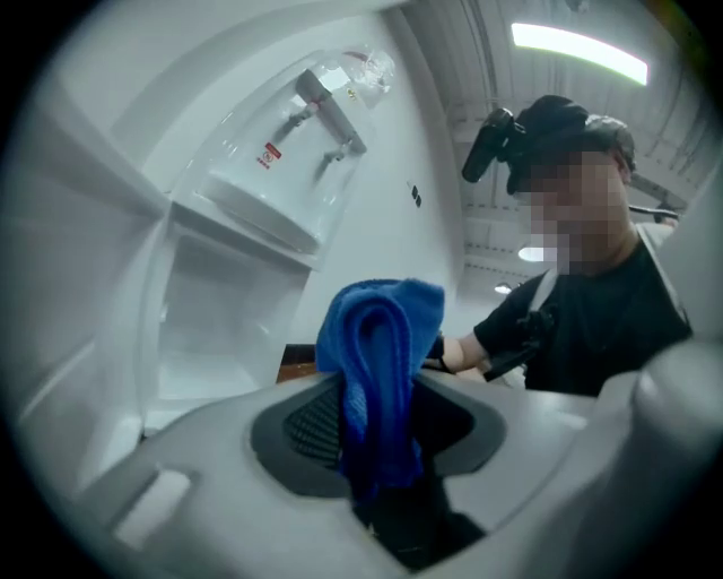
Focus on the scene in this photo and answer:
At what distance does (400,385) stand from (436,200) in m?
2.192

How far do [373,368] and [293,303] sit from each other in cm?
34.9

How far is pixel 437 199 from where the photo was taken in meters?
1.831

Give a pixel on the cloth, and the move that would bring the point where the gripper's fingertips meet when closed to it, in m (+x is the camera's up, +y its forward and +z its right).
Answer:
(379, 363), offset (0.014, -0.026, -0.003)

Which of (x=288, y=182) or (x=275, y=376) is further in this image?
(x=275, y=376)

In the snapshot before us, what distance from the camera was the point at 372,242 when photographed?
101.7 centimetres

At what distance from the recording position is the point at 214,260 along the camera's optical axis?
0.755 feet

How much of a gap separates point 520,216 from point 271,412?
4008mm

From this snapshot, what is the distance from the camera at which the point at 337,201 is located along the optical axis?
14.76 inches

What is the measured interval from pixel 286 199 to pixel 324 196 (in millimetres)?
98

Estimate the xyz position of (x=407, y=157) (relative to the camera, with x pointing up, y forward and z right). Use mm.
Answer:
(1011, 1118, 301)

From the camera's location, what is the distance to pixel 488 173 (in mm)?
2040

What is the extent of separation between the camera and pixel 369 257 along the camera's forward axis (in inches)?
40.73

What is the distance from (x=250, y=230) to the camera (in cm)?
22.3

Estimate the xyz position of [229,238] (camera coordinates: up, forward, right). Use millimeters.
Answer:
(81, 227, -225)

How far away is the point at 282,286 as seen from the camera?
1.176 feet

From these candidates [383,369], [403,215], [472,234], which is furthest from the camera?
[472,234]

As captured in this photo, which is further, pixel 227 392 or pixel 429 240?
pixel 429 240

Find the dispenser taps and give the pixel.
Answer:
[301,117]
